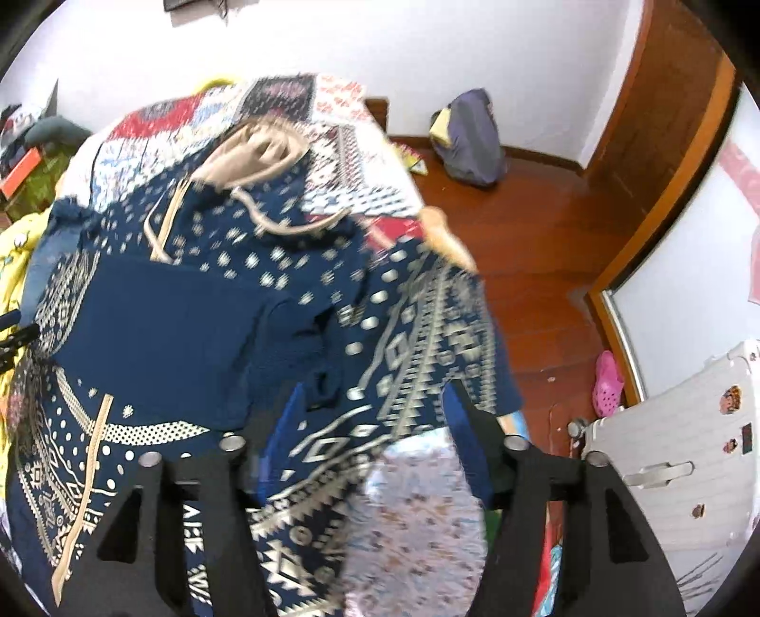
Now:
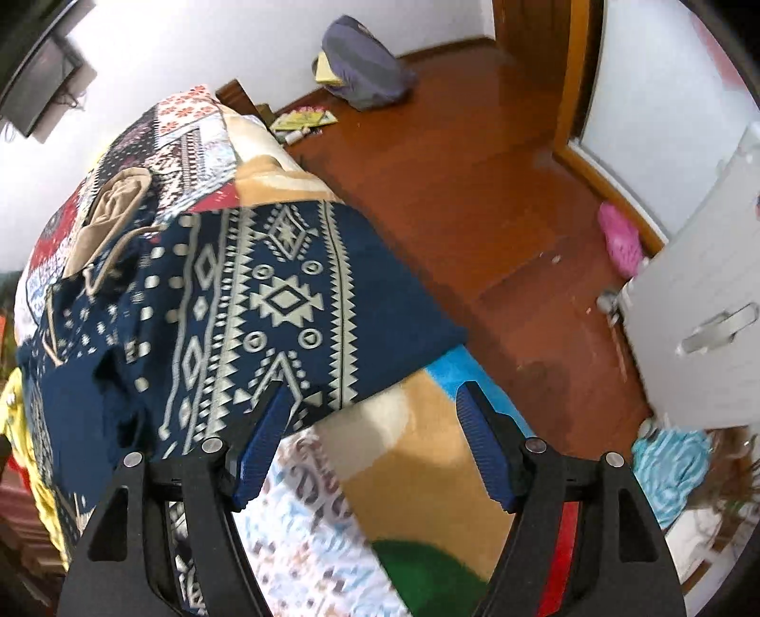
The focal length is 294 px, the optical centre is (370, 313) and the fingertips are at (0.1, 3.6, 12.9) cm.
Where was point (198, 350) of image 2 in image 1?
[404, 345]
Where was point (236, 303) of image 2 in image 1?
[435, 326]
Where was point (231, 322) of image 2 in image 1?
[430, 337]
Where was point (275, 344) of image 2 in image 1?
[459, 365]
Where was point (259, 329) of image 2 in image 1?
[450, 350]
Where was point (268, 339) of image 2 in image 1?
[455, 359]
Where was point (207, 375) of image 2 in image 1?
[410, 366]
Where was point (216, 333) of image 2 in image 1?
[420, 340]
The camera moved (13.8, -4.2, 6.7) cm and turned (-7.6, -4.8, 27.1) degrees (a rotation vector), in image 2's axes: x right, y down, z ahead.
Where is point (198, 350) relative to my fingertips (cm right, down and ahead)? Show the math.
Same point in image 1: (404, 345)
Lens distortion: too large to triangulate
Depth ≈ 14.2 cm
Right of the camera ≈ -9.6 cm
Down from the camera ≈ 2.1 cm
Offset = (right, down, depth) - fingertips = (-9.6, 2.1, 14.2) - (0.1, 3.6, 12.9) = (-9.7, -1.5, 1.3) cm
Between the fingers? no
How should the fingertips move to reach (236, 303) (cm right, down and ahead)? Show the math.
Same point in image 1: (435, 326)
Lens distortion: small
Corrected for the turn = (435, 326) rotated by (7.6, 4.8, -27.1) degrees = (451, 250)
Disparity in x = 451 - 236 = 215 px
Pixels from centre = 451 - 370 = 81 px
Depth = (focal length * move right - pixels from centre * move ahead) / disparity = (294 * 13.8 - 81 * 6.7) / 215 = (4057.2 - 542.7) / 215 = 3514.5 / 215 = 16.3 cm
Right of the camera ≈ -8.1 cm
Down from the camera ≈ -0.6 cm
Offset = (right, down, depth) - fingertips = (-8.1, -0.6, 16.3) - (0.1, 3.6, 12.9) = (-8.2, -4.2, 3.4) cm
Between the fingers? no
